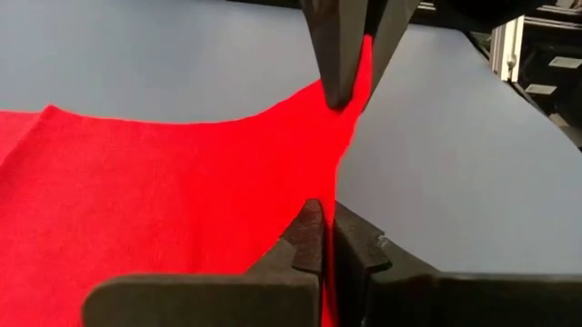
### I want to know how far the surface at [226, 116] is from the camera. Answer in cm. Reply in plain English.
The surface at [226, 116] has a depth from the camera of 20.1 centimetres.

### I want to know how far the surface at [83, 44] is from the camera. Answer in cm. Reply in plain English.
The surface at [83, 44] has a depth from the camera of 23.6 centimetres.

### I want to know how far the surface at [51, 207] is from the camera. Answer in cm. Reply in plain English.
The surface at [51, 207] has a depth from the camera of 13.9 centimetres.

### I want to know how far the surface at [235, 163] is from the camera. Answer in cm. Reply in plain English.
The surface at [235, 163] has a depth from the camera of 16.9 centimetres.

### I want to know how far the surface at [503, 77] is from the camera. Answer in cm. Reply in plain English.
The surface at [503, 77] has a depth from the camera of 29.8 centimetres.

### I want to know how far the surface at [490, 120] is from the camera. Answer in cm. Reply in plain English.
The surface at [490, 120] has a depth from the camera of 24.3 centimetres.

